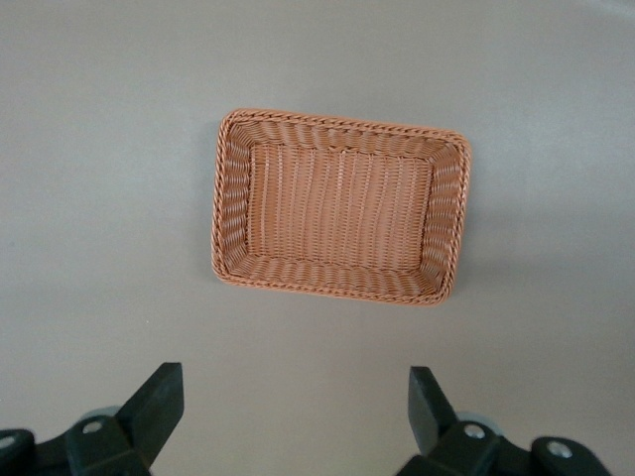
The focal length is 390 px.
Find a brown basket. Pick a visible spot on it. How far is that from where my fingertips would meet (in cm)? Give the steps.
Where the fingertips would meet: pixel (296, 387), depth ≈ 16.4 cm
Brown basket: pixel (340, 207), depth ≈ 58.6 cm
Forward = object depth − fingertip depth = 58.6 − 16.4 = 42.2 cm
Right of the fingertips ≈ 4.1 cm
Down from the fingertips ≈ -11.5 cm
Straight-line distance = √(forward² + right² + down²) = √(42.2² + 4.1² + (-11.5)²) = 43.9 cm
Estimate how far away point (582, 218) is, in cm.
57.8
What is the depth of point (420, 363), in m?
0.611
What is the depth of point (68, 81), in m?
0.570
